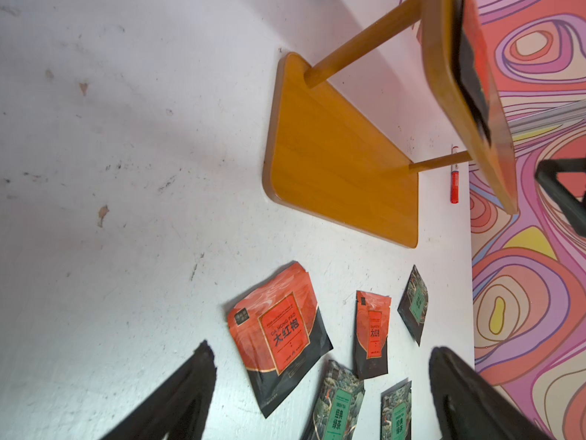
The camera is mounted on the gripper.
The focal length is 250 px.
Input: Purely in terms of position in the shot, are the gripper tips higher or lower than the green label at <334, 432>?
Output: Higher.
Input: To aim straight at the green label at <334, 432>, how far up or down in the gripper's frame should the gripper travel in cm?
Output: 18.7 cm down.
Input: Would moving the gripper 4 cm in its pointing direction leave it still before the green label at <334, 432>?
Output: Yes.
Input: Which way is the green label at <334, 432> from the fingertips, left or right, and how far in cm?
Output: 1.2 cm right.
